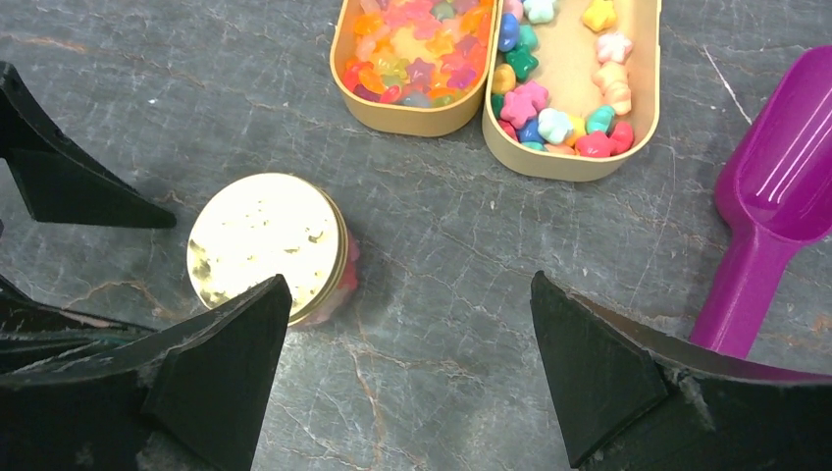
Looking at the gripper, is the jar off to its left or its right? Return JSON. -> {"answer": "left"}
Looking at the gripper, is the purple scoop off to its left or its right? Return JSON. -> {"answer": "right"}
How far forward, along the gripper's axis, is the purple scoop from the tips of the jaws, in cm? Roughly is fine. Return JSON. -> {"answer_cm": 10}
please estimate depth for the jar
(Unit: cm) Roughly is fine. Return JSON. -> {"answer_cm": 22}
